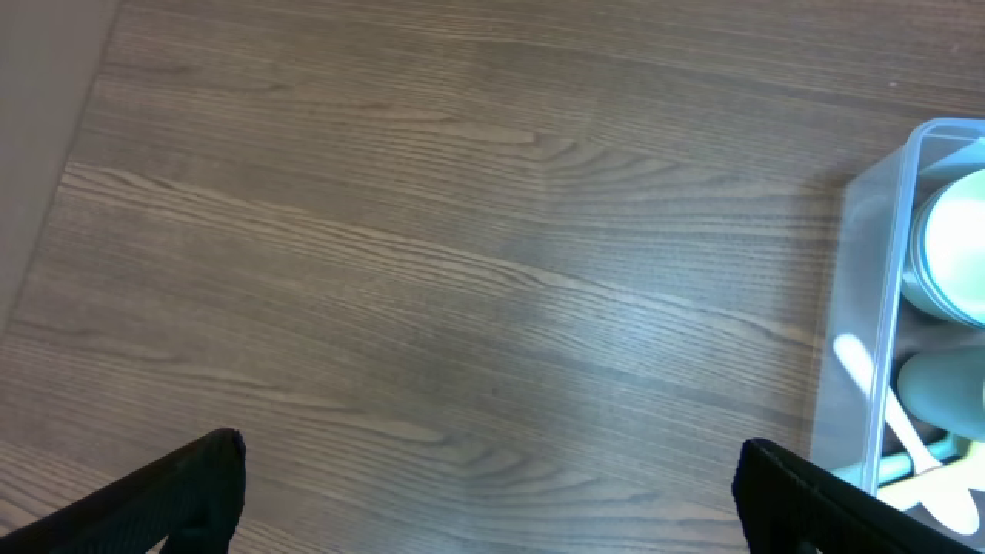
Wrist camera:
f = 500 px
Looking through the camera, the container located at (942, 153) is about 359 mm away.
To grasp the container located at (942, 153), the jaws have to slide right.
